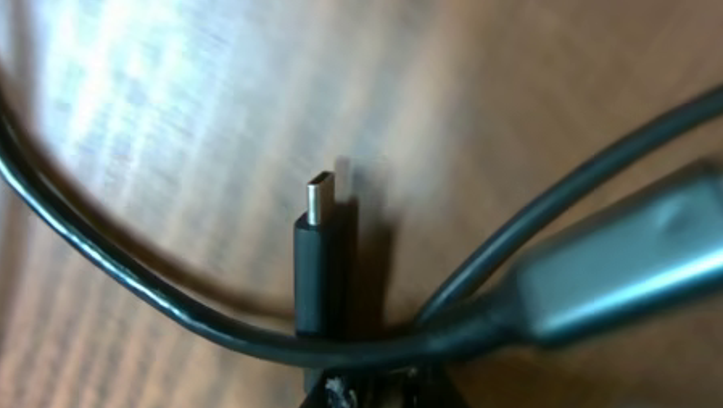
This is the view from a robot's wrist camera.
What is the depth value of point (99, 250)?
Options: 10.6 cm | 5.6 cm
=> 10.6 cm
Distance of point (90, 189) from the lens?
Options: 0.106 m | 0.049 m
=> 0.106 m
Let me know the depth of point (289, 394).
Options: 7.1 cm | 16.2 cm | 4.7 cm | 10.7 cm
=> 10.7 cm
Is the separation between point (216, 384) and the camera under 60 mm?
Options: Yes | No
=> No
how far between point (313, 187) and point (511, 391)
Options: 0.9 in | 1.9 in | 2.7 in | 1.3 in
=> 1.9 in
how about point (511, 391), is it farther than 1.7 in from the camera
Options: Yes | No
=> Yes
